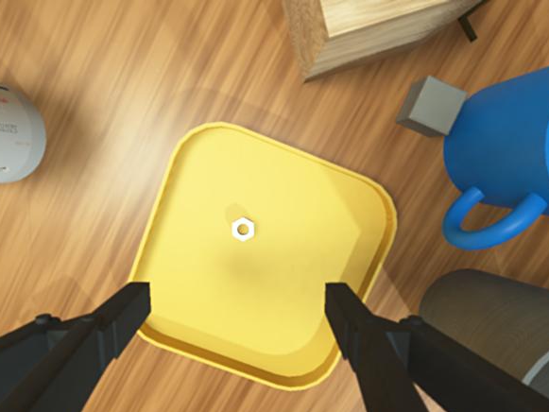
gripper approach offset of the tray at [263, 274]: 0.081 meters
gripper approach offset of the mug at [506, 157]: 0.025 meters
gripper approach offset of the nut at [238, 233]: 0.075 meters
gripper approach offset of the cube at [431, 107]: 0.060 meters
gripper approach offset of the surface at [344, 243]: 0.081 meters
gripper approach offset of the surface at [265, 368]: 0.080 meters
